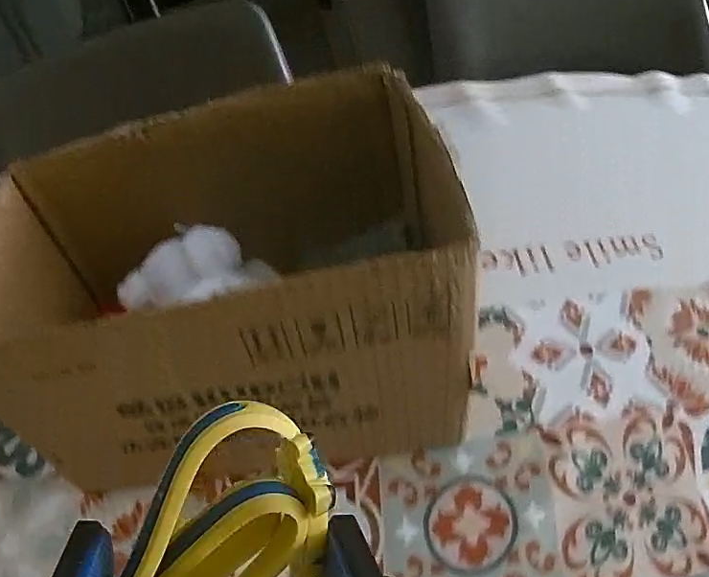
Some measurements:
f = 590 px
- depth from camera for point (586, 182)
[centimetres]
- 45.8 cm.
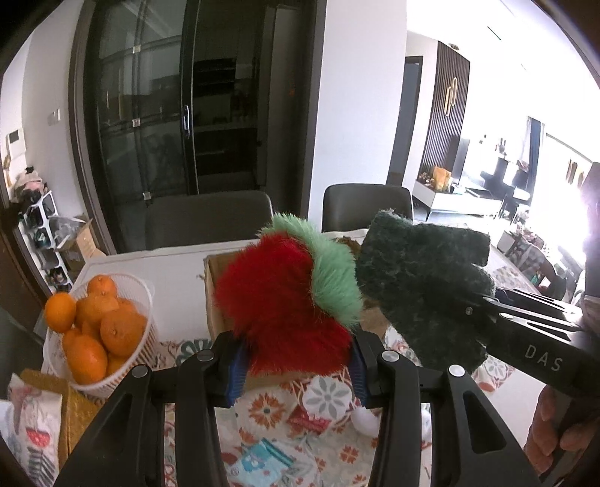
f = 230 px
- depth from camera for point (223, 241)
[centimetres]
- 60.2 cm.
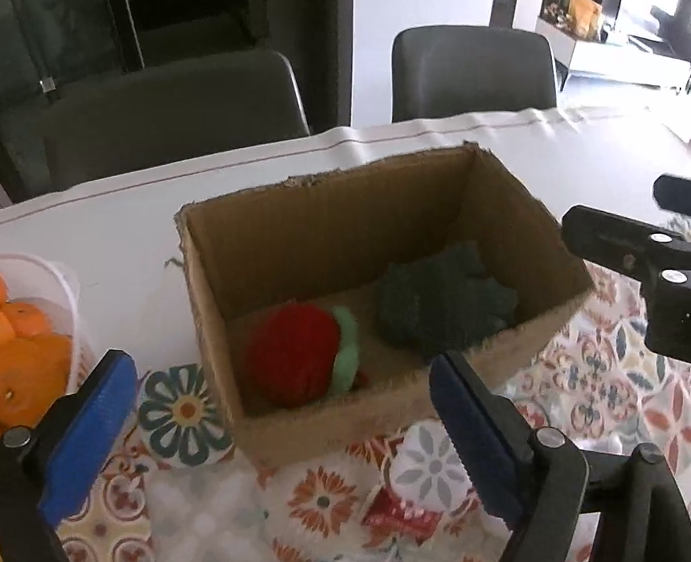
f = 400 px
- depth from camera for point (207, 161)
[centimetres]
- 49.5 cm.
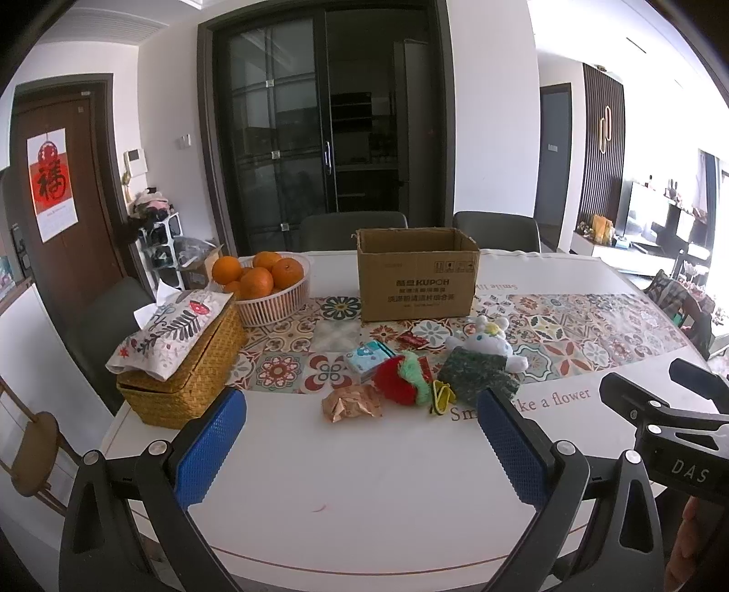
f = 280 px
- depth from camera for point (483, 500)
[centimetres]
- 25.8 cm.
